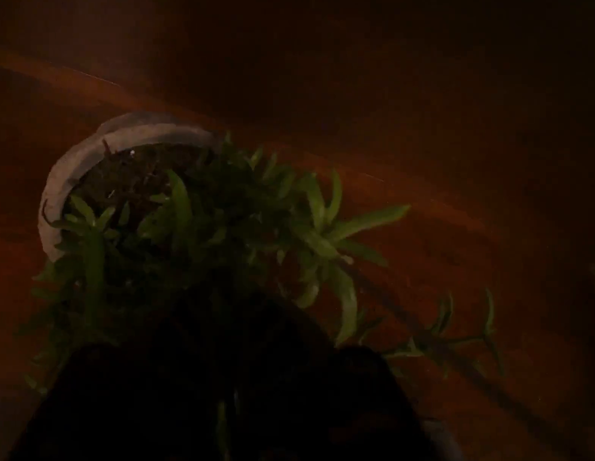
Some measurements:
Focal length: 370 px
Operator: Pixel x=518, y=56 — depth? In millimeters, please. No need to be exact.
Robot: 213
Operator: Find the distance between pixel x=529, y=418 and the camera. In millimeters, please. No need to be exact.
Robot: 326
Operator: How far away from the viewer does pixel x=520, y=148 sit? In millimeters, please. No need to be exact.
Robot: 293
Operator: Does pixel x=391, y=36 or pixel x=401, y=340 sit farther from the camera?
Robot: pixel x=401, y=340
Operator: distance from camera to pixel x=547, y=282? In millimeters, please. No need to be exact.
Robot: 436
Operator: Distance of pixel x=565, y=376 from the lens? In millimeters, please. No need to be exact.
Robot: 398
